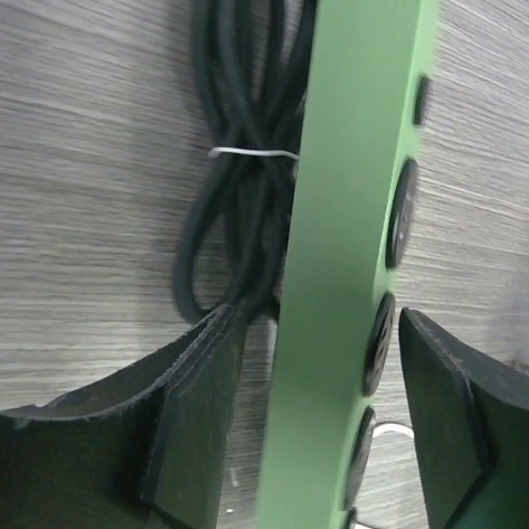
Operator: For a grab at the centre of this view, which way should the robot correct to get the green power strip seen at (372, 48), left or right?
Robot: Right.
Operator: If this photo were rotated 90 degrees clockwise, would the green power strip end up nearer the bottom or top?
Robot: Bottom.
